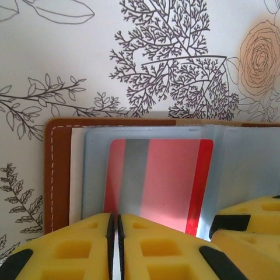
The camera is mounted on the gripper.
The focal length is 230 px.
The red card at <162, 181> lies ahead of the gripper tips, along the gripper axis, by 1.3 cm.
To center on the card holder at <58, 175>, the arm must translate left.
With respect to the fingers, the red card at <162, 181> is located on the right.
